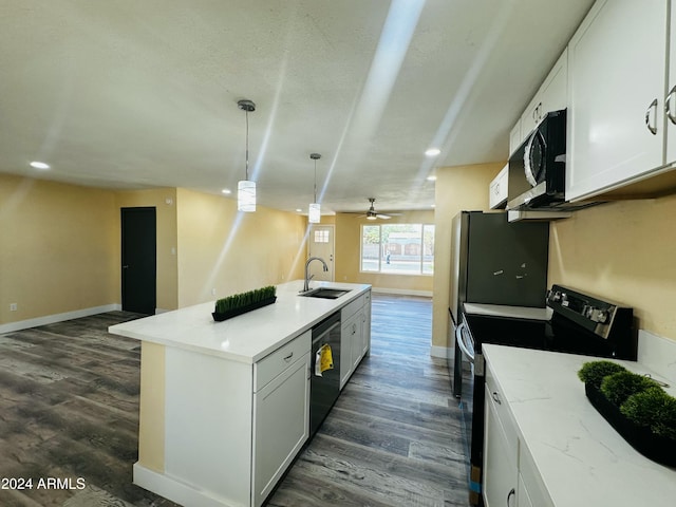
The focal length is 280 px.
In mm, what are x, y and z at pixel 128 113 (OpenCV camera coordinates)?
(-1644, -1097, 2172)

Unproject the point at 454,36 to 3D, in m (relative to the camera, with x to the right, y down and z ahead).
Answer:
(0.55, -1.02, 1.30)

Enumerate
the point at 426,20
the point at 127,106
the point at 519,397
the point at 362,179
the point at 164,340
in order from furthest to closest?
the point at 362,179, the point at 127,106, the point at 164,340, the point at 426,20, the point at 519,397

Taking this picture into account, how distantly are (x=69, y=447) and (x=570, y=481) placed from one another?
288cm

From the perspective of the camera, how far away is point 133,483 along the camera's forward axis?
1.67 metres

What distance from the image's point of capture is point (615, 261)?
1464 mm

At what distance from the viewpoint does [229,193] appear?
5.74 m

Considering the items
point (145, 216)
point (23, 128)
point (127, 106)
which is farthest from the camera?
point (145, 216)

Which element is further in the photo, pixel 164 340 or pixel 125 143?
pixel 125 143

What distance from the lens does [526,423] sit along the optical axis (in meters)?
0.88

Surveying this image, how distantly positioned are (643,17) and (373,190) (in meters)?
4.36

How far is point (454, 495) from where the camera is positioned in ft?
5.32

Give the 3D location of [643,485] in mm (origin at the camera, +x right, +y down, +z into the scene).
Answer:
(719, 545, 651)

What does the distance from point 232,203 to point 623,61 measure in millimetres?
6378

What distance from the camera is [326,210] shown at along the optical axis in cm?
840

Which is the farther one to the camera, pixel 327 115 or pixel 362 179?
pixel 362 179

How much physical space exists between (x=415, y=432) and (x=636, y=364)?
149 cm

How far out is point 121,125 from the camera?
2391mm

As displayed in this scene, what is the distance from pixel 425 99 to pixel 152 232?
5445 millimetres

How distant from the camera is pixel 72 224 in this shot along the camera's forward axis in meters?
4.92

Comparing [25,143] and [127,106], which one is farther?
[25,143]

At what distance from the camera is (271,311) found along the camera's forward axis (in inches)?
84.8

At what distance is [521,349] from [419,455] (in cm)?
109
